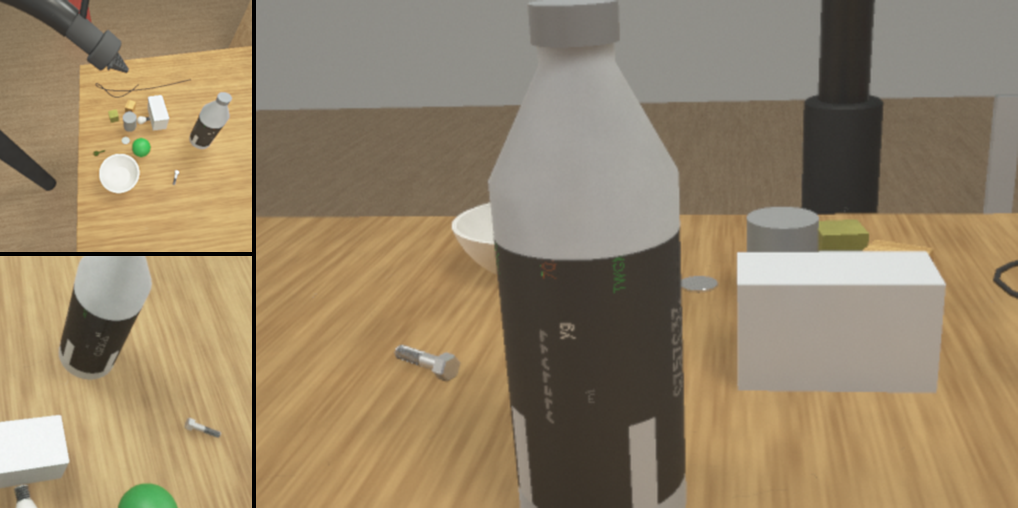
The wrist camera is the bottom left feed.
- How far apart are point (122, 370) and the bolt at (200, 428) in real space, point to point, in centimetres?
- 10.8 centimetres.
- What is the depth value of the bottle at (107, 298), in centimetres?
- 33.9 centimetres.
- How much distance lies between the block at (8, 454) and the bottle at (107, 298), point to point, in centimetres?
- 15.6 centimetres.
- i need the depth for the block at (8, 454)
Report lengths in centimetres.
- 34.4 centimetres.
